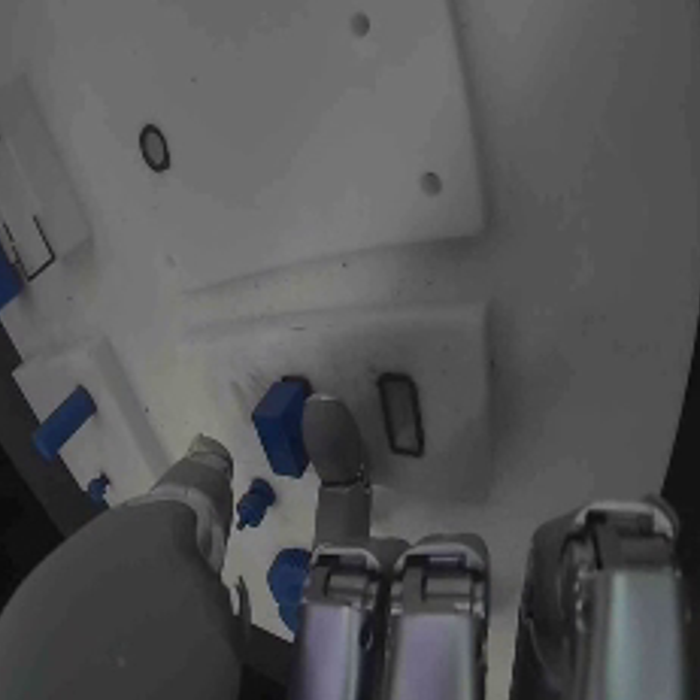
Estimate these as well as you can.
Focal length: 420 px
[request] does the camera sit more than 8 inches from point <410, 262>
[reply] no
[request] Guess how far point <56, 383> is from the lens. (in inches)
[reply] The depth is 8.6 inches.
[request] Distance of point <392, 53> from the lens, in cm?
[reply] The depth is 8.1 centimetres.
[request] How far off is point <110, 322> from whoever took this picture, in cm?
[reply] I'd estimate 18.2 centimetres.
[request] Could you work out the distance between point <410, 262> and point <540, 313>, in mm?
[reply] 34 millimetres or so.
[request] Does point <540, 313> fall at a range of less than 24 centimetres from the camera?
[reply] yes
